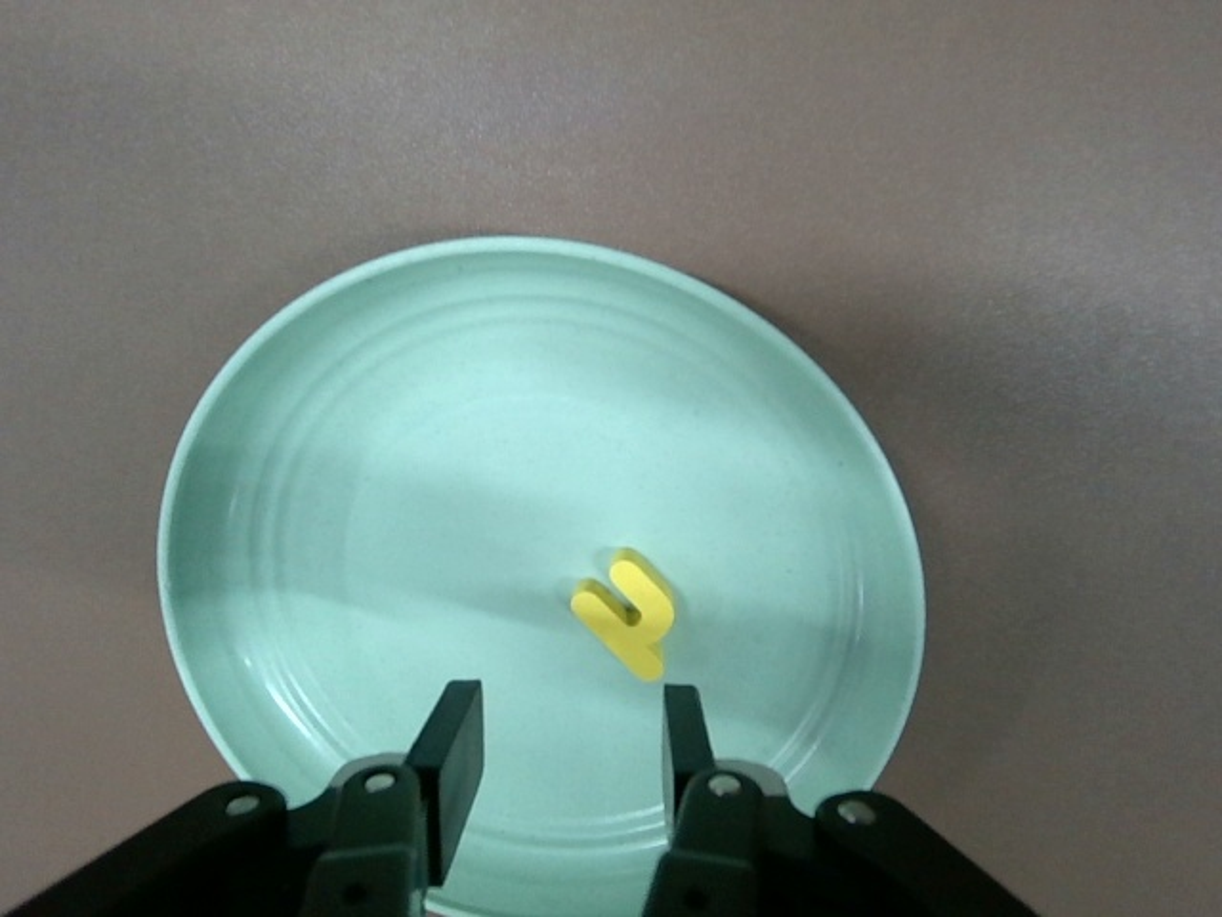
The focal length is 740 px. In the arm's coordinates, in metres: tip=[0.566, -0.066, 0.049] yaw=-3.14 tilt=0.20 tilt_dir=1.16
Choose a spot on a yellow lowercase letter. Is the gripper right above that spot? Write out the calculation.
Yellow lowercase letter: pixel (625, 612)
Going straight down, the gripper lands at: (595, 636)
Offset right in the image ≈ 0.009 m
Offset up in the image ≈ 0.009 m
Image right, in the arm's axes = (cos(yaw), sin(yaw)) = (cos(-3.14), sin(-3.14)) = (-1.000, -0.002)
Image up, in the arm's axes = (-sin(yaw), cos(yaw)) = (0.002, -1.000)
Move = offset right × image right + offset up × image up = 0.009 × (-1.000, -0.002) + 0.009 × (0.002, -1.000) = (-0.009, -0.009) m
New position = tip + move = (0.566, -0.066) + (-0.009, -0.009) = (0.557, -0.075) m
Distance to move = √((-0.009)² + (-0.009)²) = 0.013 m
Lined up (within 0.02 m)? 0.013 < 0.02, so yes
